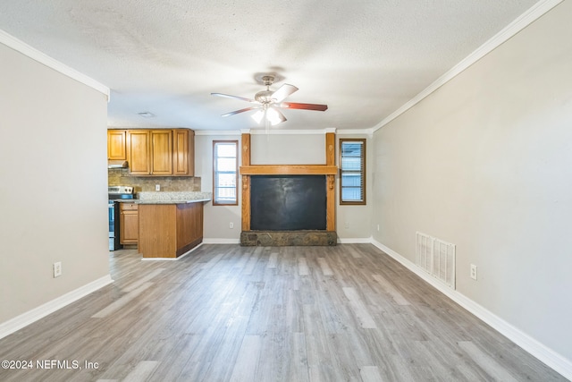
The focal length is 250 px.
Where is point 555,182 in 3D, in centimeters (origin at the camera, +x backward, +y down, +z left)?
(-159, -6, -173)

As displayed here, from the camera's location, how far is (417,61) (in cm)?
241

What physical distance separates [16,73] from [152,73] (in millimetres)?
1045

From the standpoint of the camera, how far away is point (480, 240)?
2221 mm

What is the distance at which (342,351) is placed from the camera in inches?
69.1

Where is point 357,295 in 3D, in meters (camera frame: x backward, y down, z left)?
(-2.67, 1.13, -0.78)

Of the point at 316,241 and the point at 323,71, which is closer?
the point at 323,71

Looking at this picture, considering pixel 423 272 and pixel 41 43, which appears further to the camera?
pixel 423 272

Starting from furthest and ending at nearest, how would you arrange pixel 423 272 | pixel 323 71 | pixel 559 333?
1. pixel 423 272
2. pixel 323 71
3. pixel 559 333

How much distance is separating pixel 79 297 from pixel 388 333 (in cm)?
305

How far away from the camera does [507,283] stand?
6.35 ft

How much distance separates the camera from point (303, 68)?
100.0 inches

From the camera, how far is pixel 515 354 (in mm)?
1698

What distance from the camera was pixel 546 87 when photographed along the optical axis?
1651 millimetres

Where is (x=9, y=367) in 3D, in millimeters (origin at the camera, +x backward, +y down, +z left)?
(-1591, 1131, 1777)

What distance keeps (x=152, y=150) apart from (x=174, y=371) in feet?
14.7

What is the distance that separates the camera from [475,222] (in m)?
2.28

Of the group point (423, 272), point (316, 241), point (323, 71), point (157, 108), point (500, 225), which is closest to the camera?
point (500, 225)

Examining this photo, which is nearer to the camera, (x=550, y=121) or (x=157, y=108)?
(x=550, y=121)

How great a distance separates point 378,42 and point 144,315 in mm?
3173

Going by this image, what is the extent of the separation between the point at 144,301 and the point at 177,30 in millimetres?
2546

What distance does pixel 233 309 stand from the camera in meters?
2.38

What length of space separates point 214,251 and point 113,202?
2.15 meters
